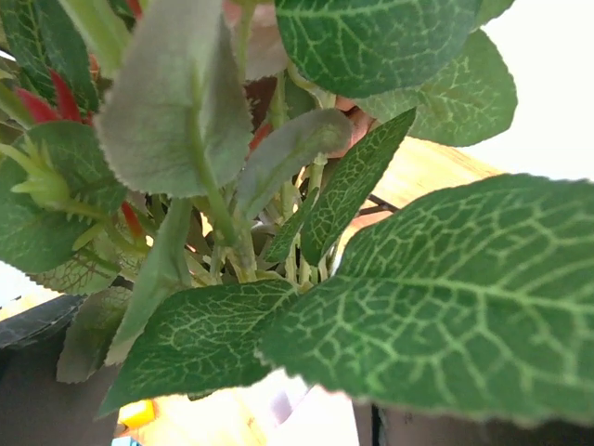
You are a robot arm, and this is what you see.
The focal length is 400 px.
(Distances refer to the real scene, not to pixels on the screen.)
Euclidean point (199, 156)–point (419, 224): 0.04 meters
nearer to lens (point (419, 224) / point (585, 85)): Point (419, 224)
depth at point (199, 156): 0.08 meters
excess range of point (583, 99) relative to point (2, 414): 0.39 meters
Euclidean distance point (2, 414) to point (583, 99): 0.55 meters
point (73, 141) depth value: 0.09 meters
point (95, 337) depth: 0.10 meters
